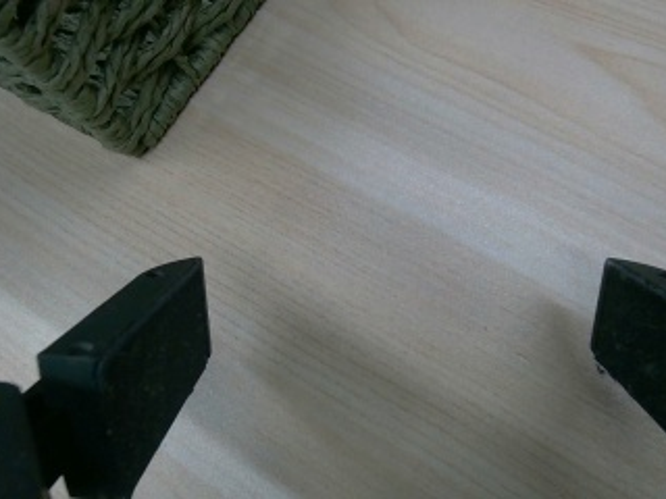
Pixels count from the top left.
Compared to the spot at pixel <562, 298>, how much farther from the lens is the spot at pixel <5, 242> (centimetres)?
2.8 centimeters.
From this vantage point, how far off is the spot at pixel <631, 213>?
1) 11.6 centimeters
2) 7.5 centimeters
1) 11.6 centimeters
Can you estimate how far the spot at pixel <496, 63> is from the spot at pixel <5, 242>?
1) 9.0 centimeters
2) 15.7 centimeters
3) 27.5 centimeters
2) 15.7 centimeters
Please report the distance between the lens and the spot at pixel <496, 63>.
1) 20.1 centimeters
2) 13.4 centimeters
2) 13.4 centimeters
